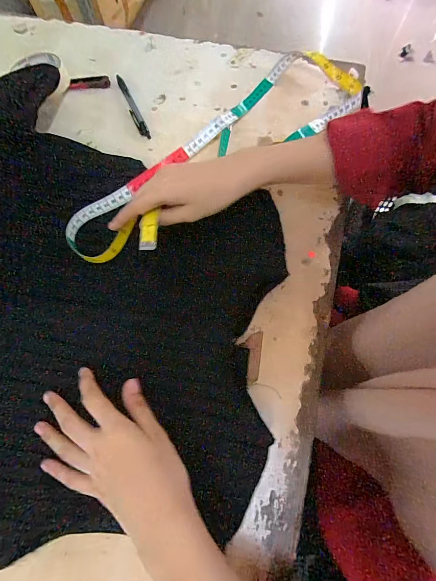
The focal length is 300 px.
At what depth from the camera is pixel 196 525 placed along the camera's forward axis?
0.728 ft

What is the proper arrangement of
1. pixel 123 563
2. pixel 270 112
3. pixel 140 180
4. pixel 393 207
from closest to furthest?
1. pixel 123 563
2. pixel 393 207
3. pixel 140 180
4. pixel 270 112

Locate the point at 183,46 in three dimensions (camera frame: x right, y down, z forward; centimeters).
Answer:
(-5.8, -40.5, 49.4)

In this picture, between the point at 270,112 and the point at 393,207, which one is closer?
the point at 393,207

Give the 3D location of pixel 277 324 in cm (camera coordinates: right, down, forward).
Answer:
(6.6, 3.8, 33.0)

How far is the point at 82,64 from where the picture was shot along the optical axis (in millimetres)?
478

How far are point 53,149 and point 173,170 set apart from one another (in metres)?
0.201

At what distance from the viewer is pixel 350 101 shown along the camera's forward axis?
0.427 metres

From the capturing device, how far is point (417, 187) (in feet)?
1.025

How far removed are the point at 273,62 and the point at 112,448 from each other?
22.84 inches

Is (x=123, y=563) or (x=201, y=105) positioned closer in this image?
(x=123, y=563)

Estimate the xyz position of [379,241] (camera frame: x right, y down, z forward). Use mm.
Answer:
(187, -56, 345)

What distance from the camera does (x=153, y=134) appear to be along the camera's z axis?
0.430m

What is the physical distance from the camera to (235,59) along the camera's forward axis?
48.6 cm

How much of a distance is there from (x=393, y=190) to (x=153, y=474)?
1.184 ft

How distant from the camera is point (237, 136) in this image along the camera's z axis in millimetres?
424

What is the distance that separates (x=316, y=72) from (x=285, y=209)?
259 millimetres

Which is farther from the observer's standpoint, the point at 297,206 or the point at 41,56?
the point at 41,56

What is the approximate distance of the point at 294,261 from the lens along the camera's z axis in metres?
0.355

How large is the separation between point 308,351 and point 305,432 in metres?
0.079

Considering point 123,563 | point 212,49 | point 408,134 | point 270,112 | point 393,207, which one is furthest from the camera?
point 212,49

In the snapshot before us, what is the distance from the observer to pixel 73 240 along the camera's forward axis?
1.168 ft

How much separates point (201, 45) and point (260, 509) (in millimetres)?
646
